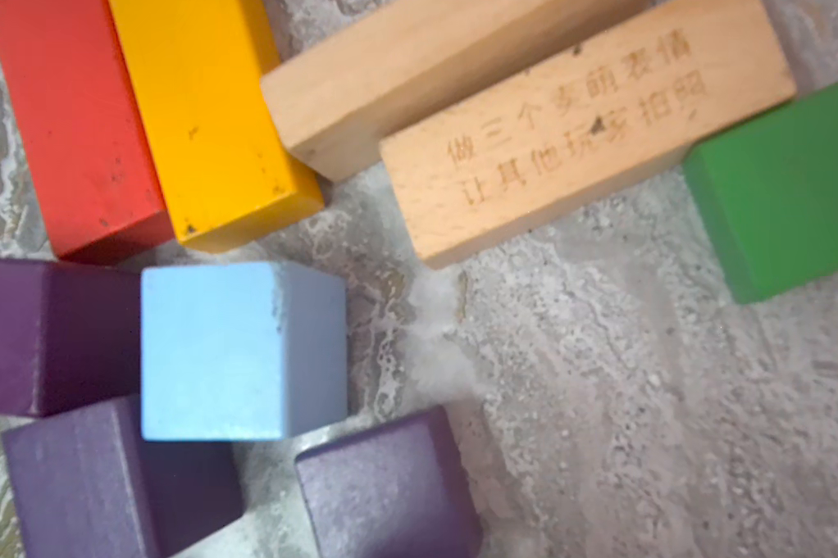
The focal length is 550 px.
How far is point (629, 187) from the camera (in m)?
0.118
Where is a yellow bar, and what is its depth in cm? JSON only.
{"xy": [191, 44], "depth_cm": 11.8}
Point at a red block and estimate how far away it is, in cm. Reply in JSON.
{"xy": [69, 103], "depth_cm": 12.4}
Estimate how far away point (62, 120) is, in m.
0.124
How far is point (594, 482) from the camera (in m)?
0.119
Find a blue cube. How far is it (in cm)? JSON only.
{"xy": [242, 352], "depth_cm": 10.0}
